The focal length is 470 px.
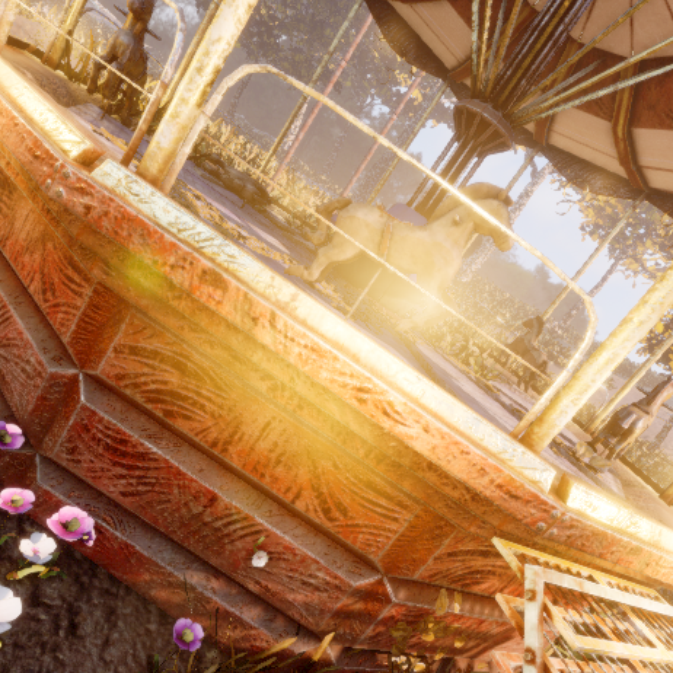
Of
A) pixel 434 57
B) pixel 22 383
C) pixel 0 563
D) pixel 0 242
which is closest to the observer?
pixel 0 563

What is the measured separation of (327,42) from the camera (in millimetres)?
41003

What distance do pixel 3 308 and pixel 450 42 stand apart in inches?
277

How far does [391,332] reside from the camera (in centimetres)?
365

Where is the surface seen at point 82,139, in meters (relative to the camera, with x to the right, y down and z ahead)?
(-0.91, -0.70, 1.75)

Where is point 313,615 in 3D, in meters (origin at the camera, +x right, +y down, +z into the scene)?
(-0.11, 1.44, 2.28)

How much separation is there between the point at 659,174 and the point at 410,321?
6.12 m

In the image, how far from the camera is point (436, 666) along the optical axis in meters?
2.79

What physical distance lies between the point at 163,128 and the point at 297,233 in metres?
5.15

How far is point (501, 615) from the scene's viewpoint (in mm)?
2741

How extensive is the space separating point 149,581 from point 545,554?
2.02 m

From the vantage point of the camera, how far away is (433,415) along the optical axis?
1633mm

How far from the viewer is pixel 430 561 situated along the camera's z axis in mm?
2228

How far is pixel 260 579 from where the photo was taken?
2.28 m

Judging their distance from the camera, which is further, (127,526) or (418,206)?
(418,206)

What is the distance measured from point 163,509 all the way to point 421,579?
1351 millimetres

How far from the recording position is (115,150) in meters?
3.02

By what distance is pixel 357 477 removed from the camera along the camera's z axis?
2.14m

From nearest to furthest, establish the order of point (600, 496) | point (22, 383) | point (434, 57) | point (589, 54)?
1. point (600, 496)
2. point (22, 383)
3. point (589, 54)
4. point (434, 57)

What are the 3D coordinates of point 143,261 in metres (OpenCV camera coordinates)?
(-0.66, -0.25, 1.64)

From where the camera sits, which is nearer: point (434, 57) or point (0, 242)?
point (0, 242)

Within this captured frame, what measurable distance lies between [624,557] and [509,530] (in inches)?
21.2

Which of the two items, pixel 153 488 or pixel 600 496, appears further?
pixel 153 488
